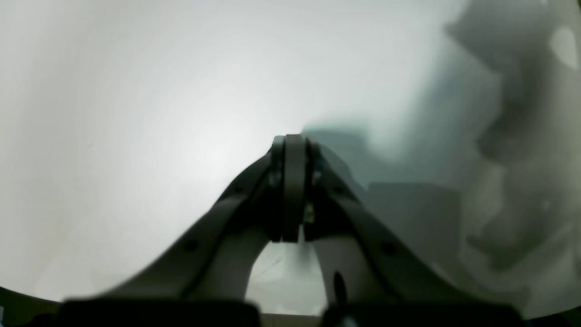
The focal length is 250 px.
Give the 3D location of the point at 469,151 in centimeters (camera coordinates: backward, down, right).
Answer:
(-13.4, -0.8, 9.5)

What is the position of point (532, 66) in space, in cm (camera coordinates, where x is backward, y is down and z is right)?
(-12.1, -5.0, 11.9)

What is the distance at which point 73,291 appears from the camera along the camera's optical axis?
0.623 ft

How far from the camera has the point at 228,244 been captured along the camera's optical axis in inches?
2.70

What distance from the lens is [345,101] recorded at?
13.6cm

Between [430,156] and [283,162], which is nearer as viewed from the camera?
[283,162]

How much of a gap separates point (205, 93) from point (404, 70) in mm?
111

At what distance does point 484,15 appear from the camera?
0.119 m

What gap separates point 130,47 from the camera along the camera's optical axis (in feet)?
0.464

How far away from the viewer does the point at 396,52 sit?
5.02 inches

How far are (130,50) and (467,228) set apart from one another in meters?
0.223

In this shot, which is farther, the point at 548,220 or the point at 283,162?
the point at 548,220

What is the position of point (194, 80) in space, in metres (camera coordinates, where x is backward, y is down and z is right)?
(-0.142, -0.050, -0.058)

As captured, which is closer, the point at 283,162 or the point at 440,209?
the point at 283,162

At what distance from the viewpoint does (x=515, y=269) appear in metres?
0.146

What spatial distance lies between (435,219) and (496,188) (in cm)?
3.6

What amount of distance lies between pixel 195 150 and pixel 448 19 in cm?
15.4

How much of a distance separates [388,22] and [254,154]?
101 mm

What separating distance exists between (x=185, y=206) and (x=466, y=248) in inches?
6.97

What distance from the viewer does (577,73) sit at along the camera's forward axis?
11.9 cm

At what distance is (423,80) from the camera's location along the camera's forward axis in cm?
12.9
